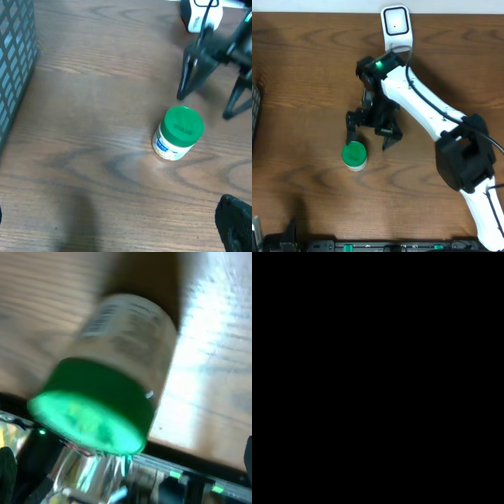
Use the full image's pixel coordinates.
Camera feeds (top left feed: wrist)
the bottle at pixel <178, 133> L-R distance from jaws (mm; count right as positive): 109
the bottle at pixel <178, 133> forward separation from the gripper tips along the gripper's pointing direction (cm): 23.5
